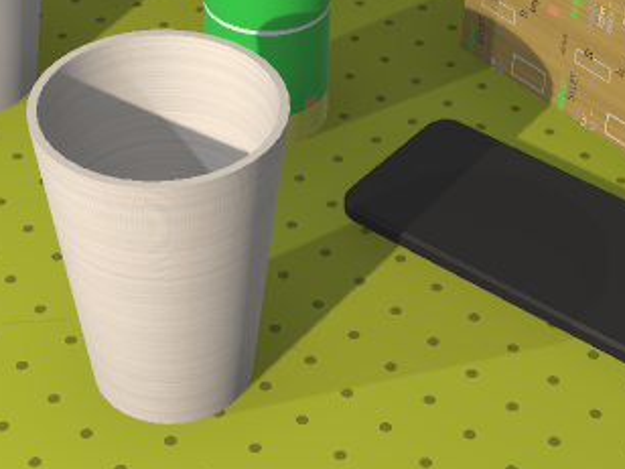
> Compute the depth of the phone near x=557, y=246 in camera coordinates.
About 612 mm
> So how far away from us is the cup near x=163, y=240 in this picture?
About 484 mm
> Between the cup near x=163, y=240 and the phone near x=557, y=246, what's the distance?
About 188 mm
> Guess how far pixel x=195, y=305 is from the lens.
About 509 mm
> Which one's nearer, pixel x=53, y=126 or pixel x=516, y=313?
Pixel x=53, y=126
